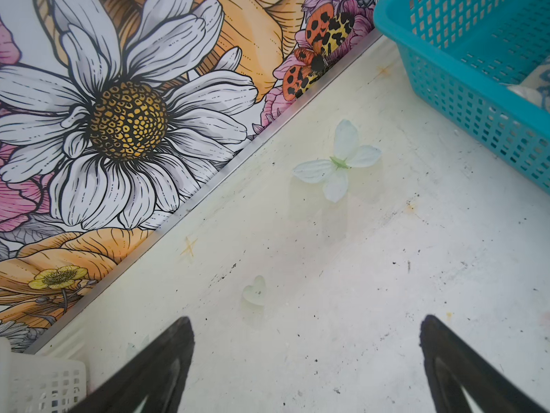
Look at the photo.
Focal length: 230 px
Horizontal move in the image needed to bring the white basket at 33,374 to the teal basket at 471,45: right.
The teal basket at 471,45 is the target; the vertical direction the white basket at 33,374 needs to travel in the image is up.
